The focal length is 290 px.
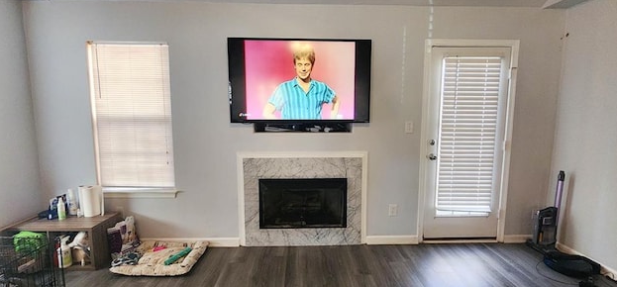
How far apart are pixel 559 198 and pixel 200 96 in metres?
3.52

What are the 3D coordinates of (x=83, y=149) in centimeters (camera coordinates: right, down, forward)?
(-216, 6, 277)

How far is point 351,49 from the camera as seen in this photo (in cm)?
271

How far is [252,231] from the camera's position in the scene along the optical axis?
2.91m

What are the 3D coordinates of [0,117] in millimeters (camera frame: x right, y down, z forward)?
(-2599, -221, 2429)

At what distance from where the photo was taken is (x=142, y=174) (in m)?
2.86

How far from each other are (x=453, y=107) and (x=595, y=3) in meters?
1.39

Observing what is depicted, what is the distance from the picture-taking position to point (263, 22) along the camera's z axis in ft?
8.81

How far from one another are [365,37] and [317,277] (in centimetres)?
218

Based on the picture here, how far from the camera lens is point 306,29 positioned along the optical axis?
2703 mm

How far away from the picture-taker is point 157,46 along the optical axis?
8.87 feet

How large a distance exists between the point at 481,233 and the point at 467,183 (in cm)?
56

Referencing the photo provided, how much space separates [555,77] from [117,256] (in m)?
4.45

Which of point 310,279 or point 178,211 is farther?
point 178,211

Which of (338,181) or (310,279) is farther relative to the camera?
(338,181)

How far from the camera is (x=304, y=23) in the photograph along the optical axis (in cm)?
270

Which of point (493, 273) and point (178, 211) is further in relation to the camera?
point (178, 211)

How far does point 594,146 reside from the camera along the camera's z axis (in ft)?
8.24

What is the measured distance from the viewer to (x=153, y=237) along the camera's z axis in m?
2.91

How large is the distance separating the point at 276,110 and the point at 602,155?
2820mm

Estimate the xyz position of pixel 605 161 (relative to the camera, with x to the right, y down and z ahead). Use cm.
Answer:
(247, 15, 243)
